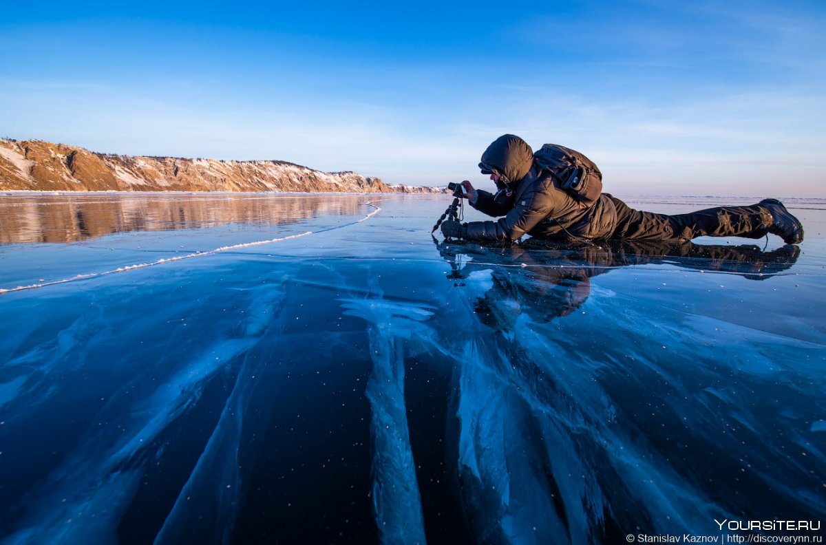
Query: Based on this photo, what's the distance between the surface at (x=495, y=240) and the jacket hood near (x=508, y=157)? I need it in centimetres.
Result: Estimated: 43.7 cm.
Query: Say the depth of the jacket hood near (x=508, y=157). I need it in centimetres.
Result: That's 200.6 cm.
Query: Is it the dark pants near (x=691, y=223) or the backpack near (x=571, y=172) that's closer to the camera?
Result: The backpack is nearer.
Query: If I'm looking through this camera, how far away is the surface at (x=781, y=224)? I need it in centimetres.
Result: 233.2 cm from the camera.
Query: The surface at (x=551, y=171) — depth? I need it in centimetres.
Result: The surface at (x=551, y=171) sits about 197.7 cm away.
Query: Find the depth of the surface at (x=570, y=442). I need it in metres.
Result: The surface at (x=570, y=442) sits about 0.783 m away.
